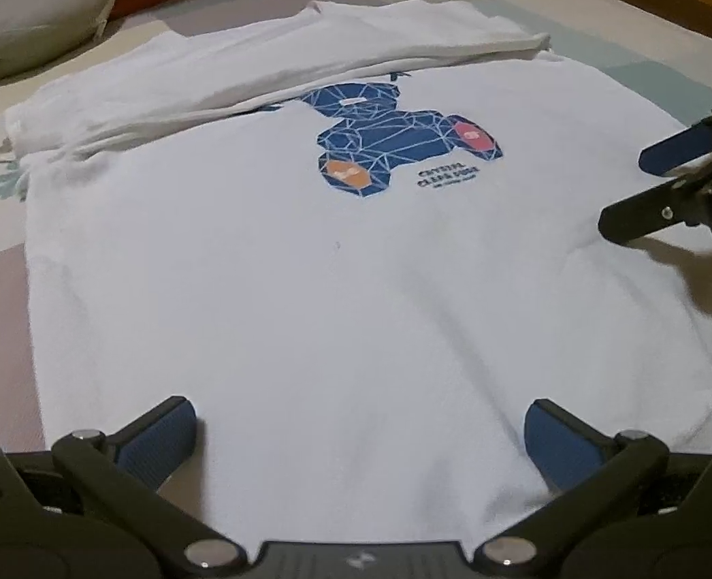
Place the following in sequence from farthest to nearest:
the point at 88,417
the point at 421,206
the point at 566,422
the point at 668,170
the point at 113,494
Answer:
the point at 668,170
the point at 421,206
the point at 88,417
the point at 566,422
the point at 113,494

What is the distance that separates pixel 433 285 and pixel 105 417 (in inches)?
4.93

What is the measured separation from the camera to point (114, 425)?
0.471 feet

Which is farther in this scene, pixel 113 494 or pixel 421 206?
pixel 421 206

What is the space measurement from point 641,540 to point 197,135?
0.282m

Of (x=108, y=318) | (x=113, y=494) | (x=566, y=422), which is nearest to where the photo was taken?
(x=113, y=494)

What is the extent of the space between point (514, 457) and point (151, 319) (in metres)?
0.133

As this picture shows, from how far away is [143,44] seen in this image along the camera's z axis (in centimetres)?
39.4

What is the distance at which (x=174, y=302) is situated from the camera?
18.2 cm

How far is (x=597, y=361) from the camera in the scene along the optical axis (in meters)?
0.162

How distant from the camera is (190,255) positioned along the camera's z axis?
0.201m

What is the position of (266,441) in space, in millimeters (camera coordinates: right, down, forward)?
(-26, 45, 143)

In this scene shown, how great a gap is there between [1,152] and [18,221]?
10.8 centimetres

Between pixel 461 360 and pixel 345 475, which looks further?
pixel 461 360

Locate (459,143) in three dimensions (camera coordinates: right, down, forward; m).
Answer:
(0.056, -0.080, 0.266)

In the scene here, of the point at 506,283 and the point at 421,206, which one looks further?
the point at 421,206

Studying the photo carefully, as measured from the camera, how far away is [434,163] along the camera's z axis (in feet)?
0.819

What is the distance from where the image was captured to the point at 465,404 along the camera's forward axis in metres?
0.152

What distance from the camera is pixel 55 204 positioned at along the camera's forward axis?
22.5cm

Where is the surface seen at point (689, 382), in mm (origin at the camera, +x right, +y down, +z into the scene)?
(120, 34, 152)

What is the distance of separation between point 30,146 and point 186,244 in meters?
0.173

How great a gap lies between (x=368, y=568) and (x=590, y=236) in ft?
0.643

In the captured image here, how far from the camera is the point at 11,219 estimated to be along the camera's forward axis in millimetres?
231
